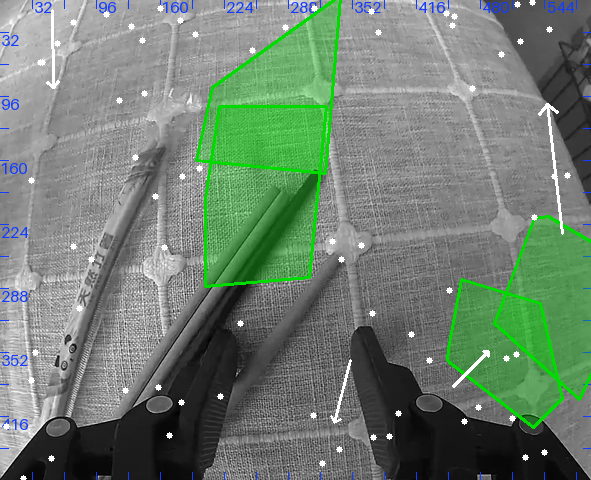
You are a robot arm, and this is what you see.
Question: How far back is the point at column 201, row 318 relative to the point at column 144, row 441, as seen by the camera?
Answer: About 2.3 inches.

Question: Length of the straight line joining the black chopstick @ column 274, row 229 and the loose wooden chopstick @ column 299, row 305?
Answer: About 1.2 inches.

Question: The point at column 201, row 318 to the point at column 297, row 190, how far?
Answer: About 2.4 inches.

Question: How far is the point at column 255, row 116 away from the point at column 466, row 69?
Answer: About 4.5 inches.

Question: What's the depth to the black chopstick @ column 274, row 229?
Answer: About 5.1 inches.

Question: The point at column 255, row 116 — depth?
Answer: About 5.7 inches.

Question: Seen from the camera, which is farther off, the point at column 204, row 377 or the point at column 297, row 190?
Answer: The point at column 297, row 190.

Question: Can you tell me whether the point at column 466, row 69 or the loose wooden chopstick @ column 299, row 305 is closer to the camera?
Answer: The loose wooden chopstick @ column 299, row 305.

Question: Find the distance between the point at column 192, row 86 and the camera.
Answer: About 5.9 inches.

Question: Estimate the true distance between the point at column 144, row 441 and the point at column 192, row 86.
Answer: About 5.8 inches.

